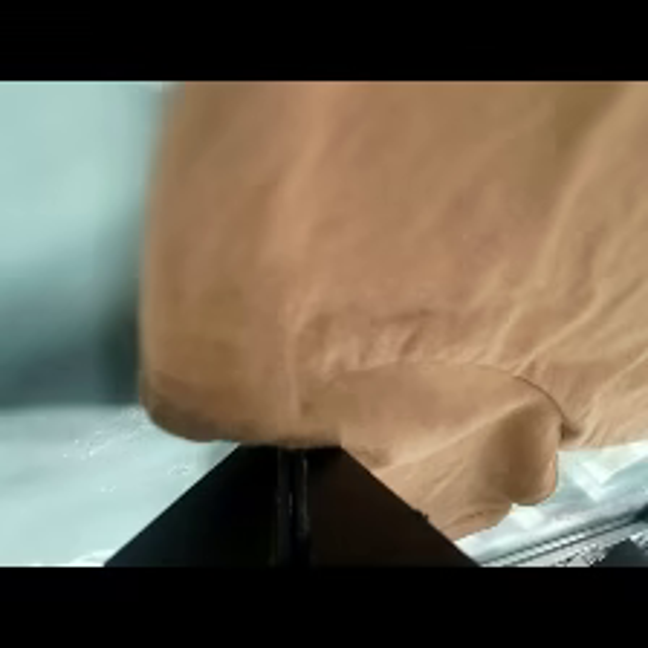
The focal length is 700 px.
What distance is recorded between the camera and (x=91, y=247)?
108 mm

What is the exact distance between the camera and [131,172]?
103 millimetres

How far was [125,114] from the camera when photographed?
0.316 ft

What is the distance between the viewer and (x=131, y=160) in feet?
0.33

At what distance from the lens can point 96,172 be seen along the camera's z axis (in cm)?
10.0

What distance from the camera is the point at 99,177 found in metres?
0.10
